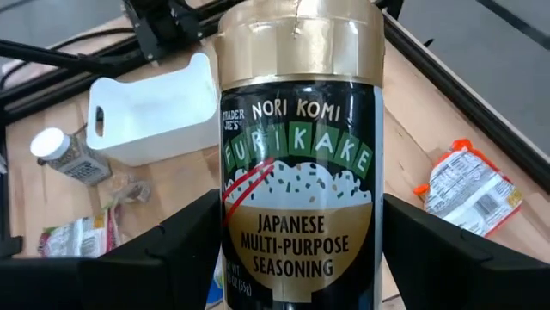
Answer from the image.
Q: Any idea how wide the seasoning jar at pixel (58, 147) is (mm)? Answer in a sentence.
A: The seasoning jar at pixel (58, 147) has a width of 50 mm.
